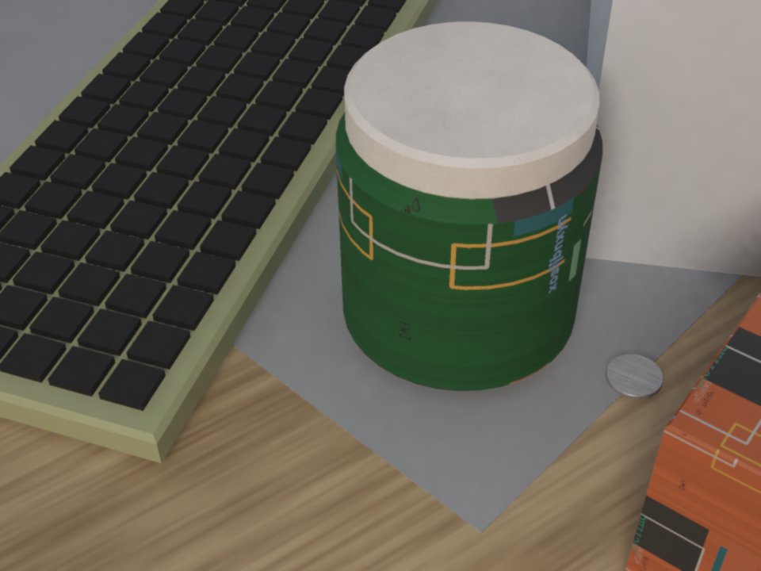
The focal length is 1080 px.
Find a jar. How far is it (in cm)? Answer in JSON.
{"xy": [465, 201], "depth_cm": 31.7}
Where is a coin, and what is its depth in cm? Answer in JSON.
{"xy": [634, 377], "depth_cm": 37.8}
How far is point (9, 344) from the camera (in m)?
0.373
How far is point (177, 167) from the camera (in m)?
0.441
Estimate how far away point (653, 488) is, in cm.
29.1
